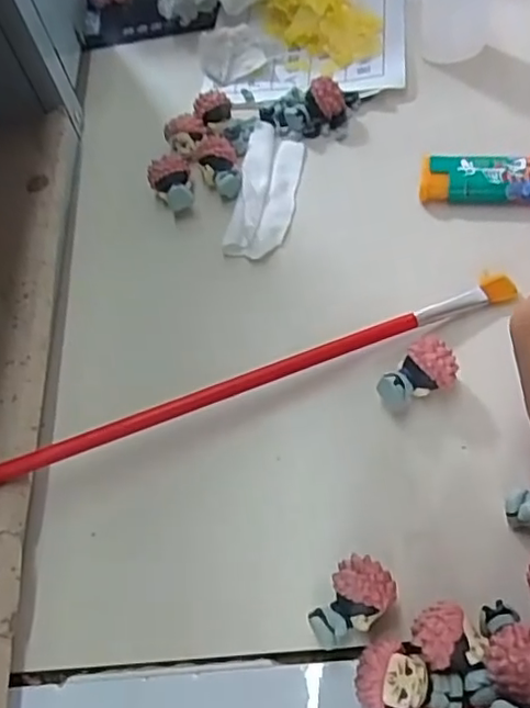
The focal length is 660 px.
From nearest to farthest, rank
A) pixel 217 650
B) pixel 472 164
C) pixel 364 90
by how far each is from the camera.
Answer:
1. pixel 217 650
2. pixel 472 164
3. pixel 364 90

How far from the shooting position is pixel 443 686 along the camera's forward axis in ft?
0.617

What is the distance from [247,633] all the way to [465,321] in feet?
0.467

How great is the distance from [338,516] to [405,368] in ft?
0.194

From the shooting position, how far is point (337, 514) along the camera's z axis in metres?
0.232

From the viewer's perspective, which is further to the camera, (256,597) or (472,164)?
(472,164)

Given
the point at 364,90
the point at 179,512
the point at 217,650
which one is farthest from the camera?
the point at 364,90

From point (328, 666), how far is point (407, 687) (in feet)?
0.099

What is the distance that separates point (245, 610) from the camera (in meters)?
0.219

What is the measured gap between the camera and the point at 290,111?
0.325 metres

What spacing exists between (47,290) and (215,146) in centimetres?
10.2

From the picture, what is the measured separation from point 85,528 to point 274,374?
89 mm

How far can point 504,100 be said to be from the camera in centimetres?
33.1

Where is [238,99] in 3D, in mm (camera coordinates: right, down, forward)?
(-14, -134, 351)

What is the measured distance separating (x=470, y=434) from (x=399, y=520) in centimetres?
4.1

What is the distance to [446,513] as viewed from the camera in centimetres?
22.6

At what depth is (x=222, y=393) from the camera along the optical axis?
9.67 inches

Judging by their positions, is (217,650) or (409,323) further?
(409,323)

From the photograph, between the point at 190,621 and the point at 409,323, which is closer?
the point at 190,621

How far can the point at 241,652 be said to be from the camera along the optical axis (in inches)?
8.36

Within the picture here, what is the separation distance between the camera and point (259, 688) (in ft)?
0.677

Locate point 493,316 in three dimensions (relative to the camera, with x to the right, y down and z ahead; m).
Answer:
(0.090, -0.015, 0.262)

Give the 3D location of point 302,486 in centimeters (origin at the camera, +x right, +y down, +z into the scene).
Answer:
(1.3, 4.8, 23.8)
